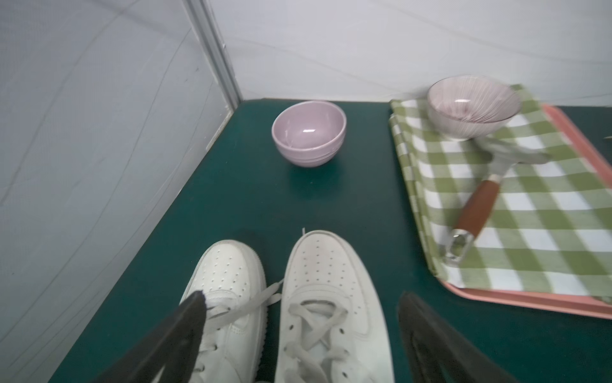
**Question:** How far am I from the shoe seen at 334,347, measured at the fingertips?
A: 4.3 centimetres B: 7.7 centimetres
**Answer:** B

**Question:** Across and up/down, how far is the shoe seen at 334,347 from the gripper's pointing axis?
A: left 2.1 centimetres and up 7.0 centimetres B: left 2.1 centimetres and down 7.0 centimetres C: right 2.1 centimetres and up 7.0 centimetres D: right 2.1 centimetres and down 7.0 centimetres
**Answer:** D

